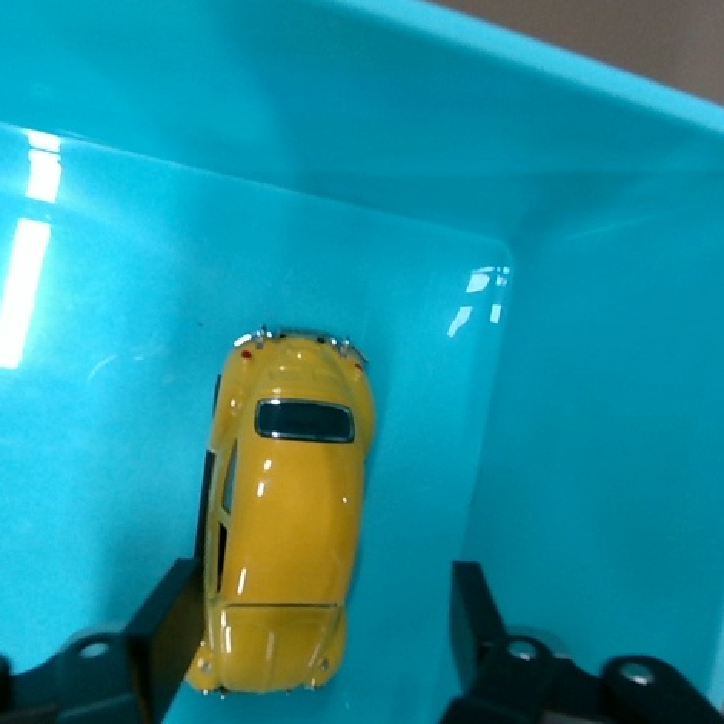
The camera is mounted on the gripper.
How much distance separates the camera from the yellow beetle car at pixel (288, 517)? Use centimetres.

15.0

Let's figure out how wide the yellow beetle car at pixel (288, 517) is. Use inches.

1.7

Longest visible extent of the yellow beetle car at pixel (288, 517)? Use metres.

0.095

